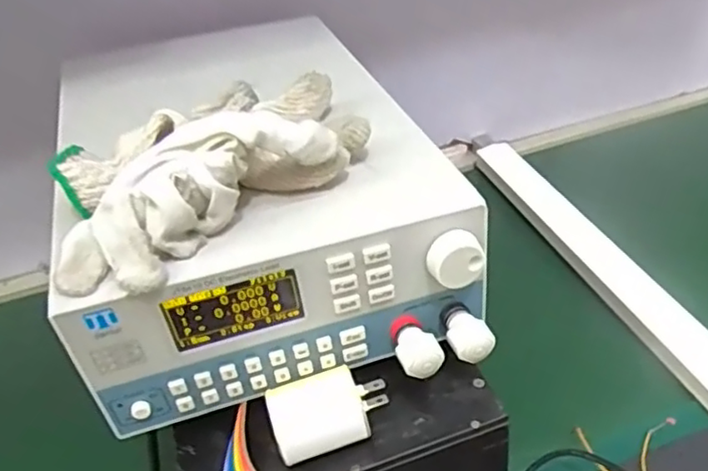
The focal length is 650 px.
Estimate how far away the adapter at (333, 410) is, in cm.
35.5
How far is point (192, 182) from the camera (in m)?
0.31
